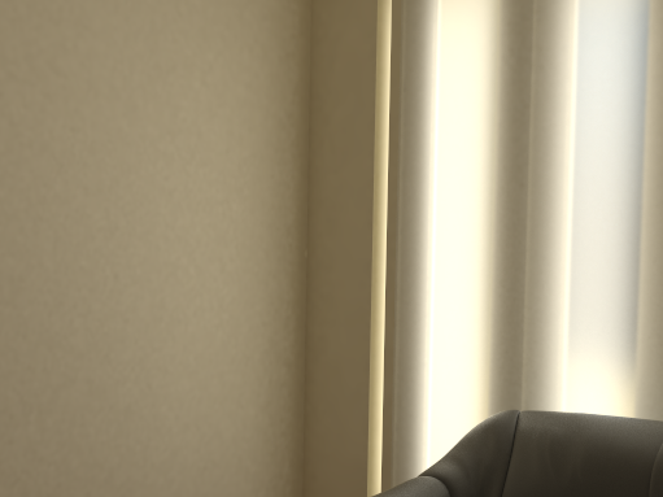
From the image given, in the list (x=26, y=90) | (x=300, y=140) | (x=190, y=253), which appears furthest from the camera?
(x=300, y=140)

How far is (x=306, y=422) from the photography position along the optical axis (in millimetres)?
4768

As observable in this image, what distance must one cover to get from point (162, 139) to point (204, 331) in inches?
29.4

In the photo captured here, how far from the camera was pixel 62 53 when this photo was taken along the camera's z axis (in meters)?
3.81

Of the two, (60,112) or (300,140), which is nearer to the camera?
(60,112)

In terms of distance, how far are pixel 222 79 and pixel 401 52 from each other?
0.68m

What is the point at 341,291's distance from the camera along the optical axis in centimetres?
462

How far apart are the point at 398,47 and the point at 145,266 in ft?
4.18

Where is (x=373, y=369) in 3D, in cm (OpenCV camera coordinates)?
(16, 48, 455)

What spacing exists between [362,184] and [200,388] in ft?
3.33

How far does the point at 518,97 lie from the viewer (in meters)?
4.04

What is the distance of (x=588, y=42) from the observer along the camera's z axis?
12.6 ft

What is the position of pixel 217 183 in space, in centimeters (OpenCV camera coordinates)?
(-43, -25, 436)

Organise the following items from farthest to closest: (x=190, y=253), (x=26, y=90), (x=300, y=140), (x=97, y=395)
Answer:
1. (x=300, y=140)
2. (x=190, y=253)
3. (x=97, y=395)
4. (x=26, y=90)

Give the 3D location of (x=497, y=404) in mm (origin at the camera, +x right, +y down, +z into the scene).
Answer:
(590, 555, 4116)

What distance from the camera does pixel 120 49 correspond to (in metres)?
3.99

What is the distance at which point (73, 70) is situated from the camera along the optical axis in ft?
12.6

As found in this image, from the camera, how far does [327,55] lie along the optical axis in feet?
15.2

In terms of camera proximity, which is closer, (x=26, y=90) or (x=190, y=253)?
(x=26, y=90)

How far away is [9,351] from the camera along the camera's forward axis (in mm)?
3705

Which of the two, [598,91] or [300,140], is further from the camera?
[300,140]

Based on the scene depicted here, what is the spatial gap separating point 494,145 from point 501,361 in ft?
2.50

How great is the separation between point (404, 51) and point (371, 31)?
198mm
